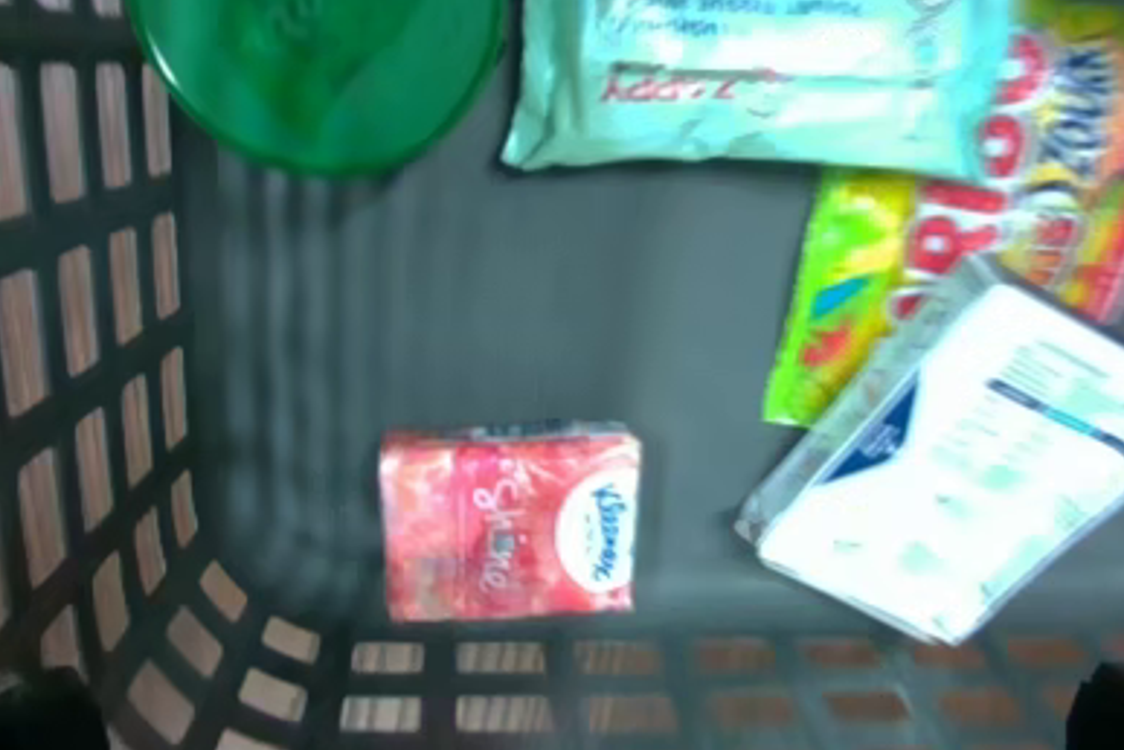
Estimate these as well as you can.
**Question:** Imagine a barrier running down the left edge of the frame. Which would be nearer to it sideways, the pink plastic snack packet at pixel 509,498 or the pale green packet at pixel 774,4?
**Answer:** the pink plastic snack packet

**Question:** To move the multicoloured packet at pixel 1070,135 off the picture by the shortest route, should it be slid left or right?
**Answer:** right

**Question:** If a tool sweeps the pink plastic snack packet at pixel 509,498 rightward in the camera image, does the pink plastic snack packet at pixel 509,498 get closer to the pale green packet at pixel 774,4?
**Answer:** yes

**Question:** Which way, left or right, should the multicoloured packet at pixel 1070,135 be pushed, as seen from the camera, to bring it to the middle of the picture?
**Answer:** left

